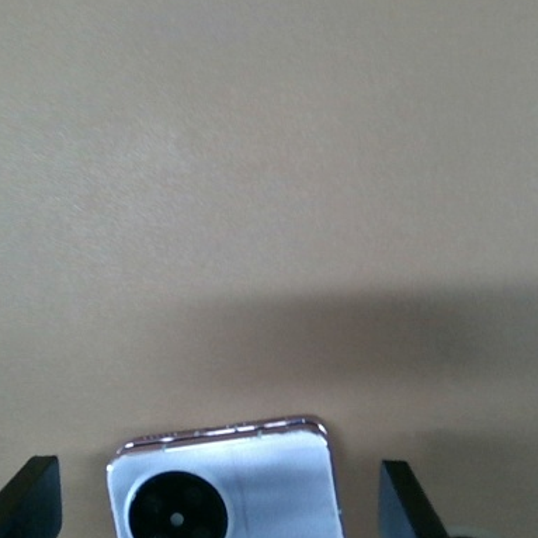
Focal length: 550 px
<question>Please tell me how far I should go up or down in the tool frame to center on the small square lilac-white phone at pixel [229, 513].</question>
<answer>18 millimeters down.</answer>
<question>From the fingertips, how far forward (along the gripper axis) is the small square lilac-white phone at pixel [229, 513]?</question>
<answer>9 millimeters.</answer>
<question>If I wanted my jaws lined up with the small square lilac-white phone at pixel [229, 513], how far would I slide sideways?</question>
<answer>1 millimeter right.</answer>
